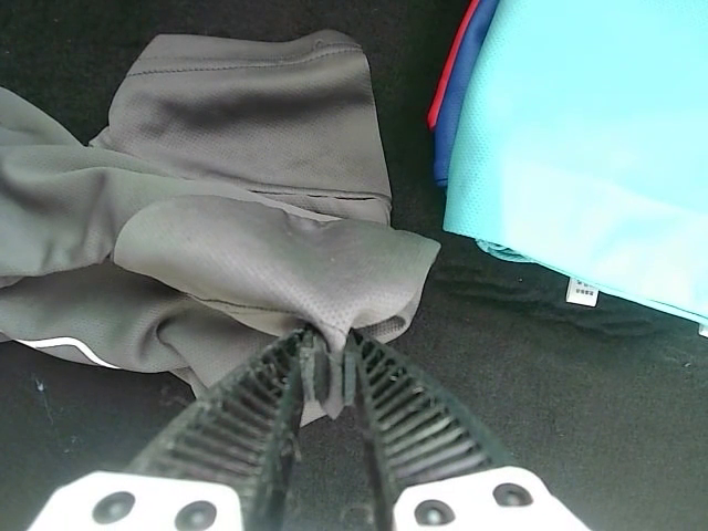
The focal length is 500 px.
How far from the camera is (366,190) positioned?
0.24 metres

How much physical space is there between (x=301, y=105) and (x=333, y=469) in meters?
0.18

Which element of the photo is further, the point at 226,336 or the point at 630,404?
the point at 630,404

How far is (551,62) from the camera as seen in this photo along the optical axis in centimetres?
19.3

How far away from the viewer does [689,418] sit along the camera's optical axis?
0.859ft

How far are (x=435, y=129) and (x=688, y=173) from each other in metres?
0.10

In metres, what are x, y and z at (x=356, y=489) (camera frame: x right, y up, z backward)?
(0.004, -0.118, -0.257)

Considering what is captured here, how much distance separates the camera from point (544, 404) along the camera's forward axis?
25.8cm

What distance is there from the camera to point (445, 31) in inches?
9.30

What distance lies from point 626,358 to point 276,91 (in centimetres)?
21.8

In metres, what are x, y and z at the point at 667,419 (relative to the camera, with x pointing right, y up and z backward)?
(0.166, -0.084, -0.261)

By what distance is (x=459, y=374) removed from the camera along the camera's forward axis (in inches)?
9.97

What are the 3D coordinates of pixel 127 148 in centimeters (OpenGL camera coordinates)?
(-9.8, 4.9, -22.5)

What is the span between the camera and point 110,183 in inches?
7.64

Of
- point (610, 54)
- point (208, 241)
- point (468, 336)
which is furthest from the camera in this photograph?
point (468, 336)

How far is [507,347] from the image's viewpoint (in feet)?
0.83

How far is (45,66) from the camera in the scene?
22.7 cm

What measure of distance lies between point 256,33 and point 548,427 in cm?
24.0

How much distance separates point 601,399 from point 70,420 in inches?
10.48

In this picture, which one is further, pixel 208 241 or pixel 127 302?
pixel 127 302

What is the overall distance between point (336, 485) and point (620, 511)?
150 mm

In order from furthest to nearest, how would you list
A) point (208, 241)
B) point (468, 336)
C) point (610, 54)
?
1. point (468, 336)
2. point (610, 54)
3. point (208, 241)
